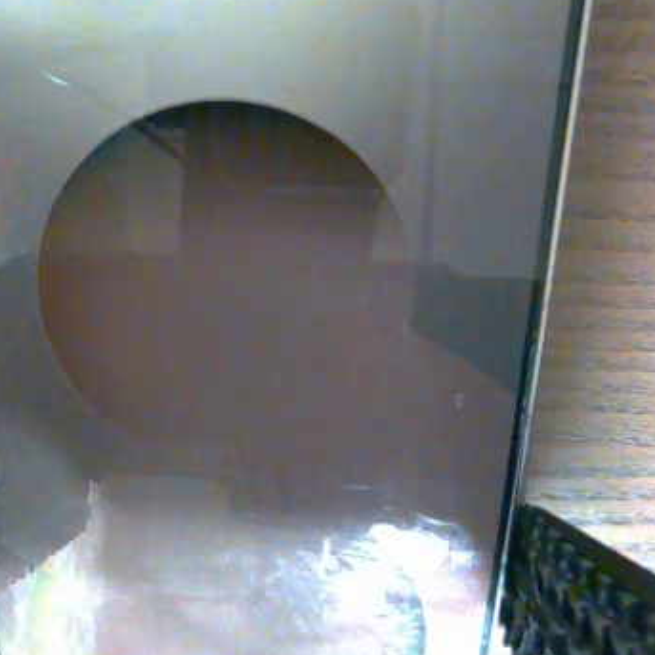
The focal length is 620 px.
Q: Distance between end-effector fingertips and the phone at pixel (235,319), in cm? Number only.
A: 3.8
